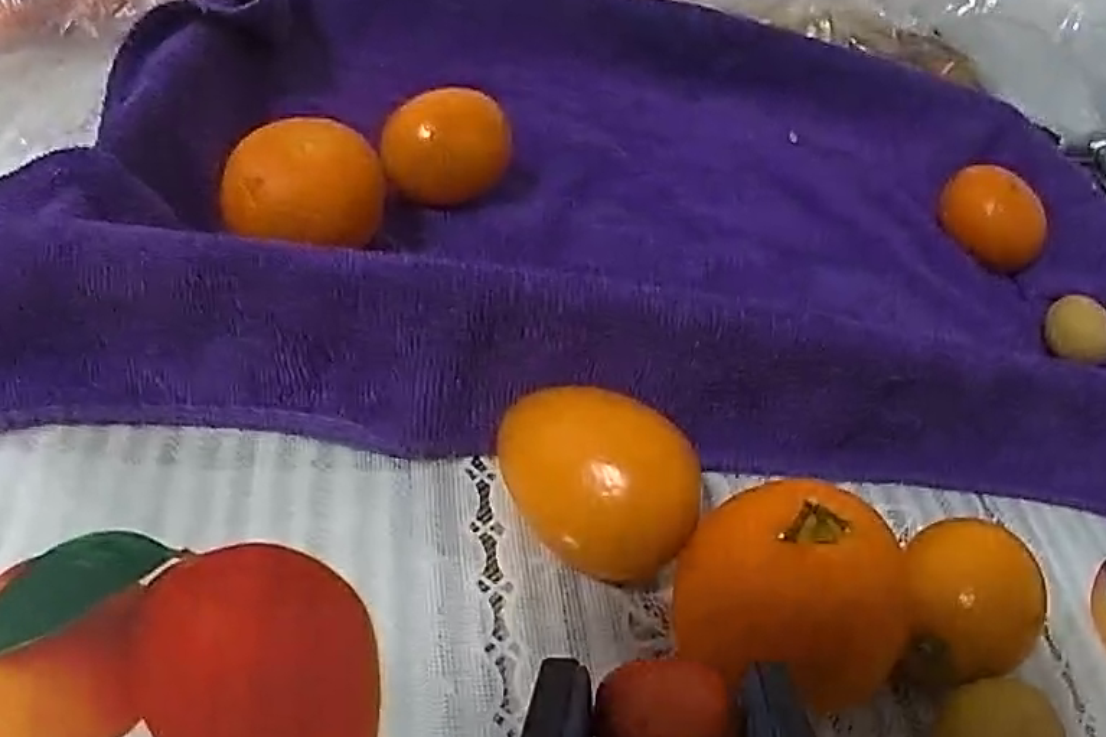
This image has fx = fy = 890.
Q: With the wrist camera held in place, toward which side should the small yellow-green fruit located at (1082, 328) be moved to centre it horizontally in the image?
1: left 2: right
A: 1
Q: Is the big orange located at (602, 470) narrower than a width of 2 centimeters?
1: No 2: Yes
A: 1
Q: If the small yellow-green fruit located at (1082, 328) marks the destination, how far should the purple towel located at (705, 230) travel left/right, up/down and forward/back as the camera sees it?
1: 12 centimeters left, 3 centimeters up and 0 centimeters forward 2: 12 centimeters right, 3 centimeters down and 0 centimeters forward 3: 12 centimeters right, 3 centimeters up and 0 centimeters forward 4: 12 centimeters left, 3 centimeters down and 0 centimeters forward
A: 2
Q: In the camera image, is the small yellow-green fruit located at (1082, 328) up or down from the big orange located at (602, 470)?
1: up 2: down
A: 1
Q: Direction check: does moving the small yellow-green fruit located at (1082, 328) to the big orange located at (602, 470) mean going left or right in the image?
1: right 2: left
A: 2
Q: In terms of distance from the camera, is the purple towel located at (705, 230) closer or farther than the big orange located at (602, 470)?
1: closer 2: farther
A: 2
